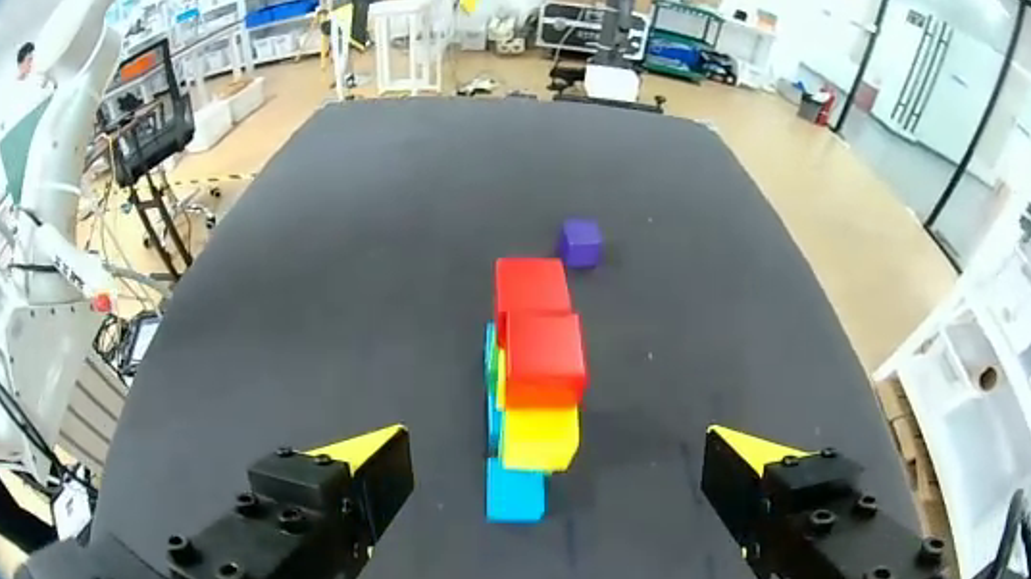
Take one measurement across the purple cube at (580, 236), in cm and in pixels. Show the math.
Actual span ≈ 4.4 cm
Edge pixels: (580, 218), (580, 268)
Span in the image = 268 - 218 = 50 px
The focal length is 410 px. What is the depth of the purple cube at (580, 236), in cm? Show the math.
Depth = focal length · actual span / span in the image = 410 · 4.4 / 50 = 36.1 cm
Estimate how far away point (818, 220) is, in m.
2.038
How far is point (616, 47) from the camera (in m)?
2.160
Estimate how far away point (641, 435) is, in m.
0.257
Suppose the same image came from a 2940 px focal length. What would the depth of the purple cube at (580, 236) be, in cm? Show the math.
Depth = focal length · actual span / span in the image = 2940 · 4.4 / 50 = 258.7 cm
